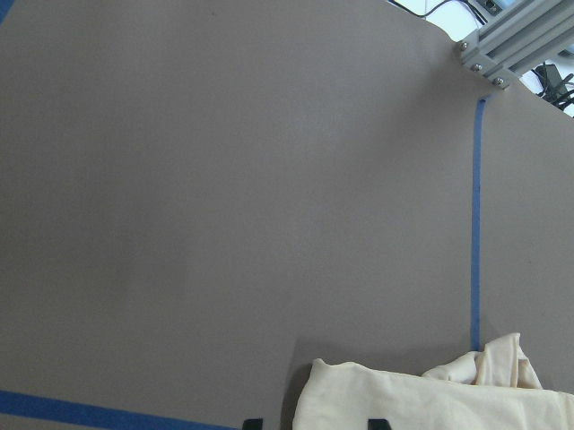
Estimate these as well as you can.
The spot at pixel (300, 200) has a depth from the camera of 31.2 cm.
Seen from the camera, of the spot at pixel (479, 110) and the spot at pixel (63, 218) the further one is the spot at pixel (479, 110).
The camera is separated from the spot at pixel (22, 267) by 22.4 cm.
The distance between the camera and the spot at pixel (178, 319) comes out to 25.1 cm.
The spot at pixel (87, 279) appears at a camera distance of 23.6 cm.
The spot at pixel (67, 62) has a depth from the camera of 26.4 cm.
